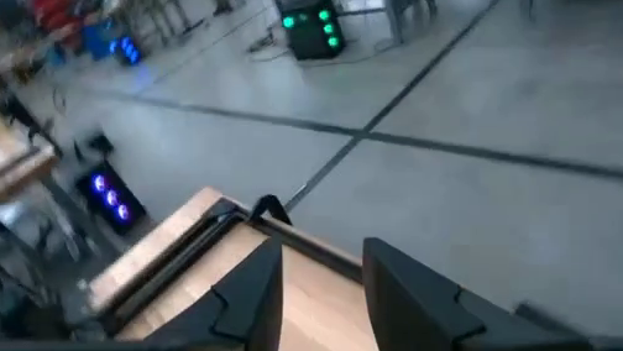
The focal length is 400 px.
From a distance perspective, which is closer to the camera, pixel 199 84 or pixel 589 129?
pixel 589 129

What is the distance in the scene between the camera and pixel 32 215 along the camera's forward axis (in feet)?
8.711

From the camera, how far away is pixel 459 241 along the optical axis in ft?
5.275

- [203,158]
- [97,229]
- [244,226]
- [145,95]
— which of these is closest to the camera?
[244,226]

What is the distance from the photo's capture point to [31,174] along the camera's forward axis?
159.4 cm

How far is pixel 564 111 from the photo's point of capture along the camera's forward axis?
2.011m

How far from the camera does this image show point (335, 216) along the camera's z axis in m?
1.967

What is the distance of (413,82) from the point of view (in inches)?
108.07

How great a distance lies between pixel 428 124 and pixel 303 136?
2.649 feet

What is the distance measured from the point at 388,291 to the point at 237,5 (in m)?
6.417

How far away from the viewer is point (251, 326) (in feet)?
0.197

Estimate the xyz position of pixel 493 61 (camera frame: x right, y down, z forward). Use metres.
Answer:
(1.153, -0.724, 2.620)

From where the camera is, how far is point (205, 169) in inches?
110.39

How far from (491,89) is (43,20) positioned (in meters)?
4.821

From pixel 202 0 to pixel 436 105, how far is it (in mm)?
4456

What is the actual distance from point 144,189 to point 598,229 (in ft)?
8.742

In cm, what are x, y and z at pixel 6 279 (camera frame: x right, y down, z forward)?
(-44.5, 15.2, 55.3)

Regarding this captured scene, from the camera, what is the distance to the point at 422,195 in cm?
188.2

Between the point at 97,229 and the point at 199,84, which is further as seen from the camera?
the point at 199,84

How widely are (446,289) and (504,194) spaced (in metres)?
1.819

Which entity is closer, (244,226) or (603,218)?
(244,226)

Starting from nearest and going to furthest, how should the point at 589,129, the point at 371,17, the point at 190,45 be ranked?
the point at 589,129 < the point at 371,17 < the point at 190,45

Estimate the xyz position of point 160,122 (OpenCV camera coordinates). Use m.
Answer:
(-1.486, -0.514, 3.866)
